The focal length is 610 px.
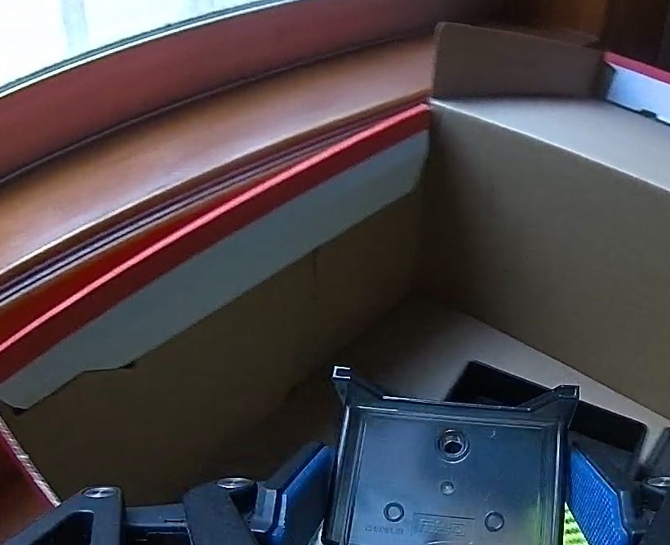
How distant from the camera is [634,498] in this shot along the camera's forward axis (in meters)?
0.092

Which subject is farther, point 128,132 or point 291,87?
point 291,87

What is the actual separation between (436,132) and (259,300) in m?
0.125

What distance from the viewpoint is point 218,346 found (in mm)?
252

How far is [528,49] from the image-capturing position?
35.8cm

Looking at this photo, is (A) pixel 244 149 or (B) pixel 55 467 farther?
(A) pixel 244 149

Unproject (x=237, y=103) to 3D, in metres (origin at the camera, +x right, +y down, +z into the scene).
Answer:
(-0.062, -0.103, 0.365)

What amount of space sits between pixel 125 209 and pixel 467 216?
0.174 metres

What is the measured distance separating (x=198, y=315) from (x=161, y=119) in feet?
0.559

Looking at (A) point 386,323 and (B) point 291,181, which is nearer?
(B) point 291,181

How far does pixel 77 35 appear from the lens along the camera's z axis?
0.433 m

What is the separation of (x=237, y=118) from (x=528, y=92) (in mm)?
182

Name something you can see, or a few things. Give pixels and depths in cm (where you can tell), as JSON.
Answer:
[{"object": "brown wooden window sill", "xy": [113, 141]}, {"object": "open cardboard box", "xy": [602, 207], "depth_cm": 25.9}]

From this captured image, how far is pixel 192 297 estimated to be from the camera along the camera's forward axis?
229 mm

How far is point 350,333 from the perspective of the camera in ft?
1.087

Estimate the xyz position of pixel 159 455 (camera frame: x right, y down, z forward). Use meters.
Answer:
(-0.078, 0.077, 0.250)

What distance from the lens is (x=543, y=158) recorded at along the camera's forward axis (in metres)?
0.270

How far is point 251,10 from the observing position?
14.66 inches
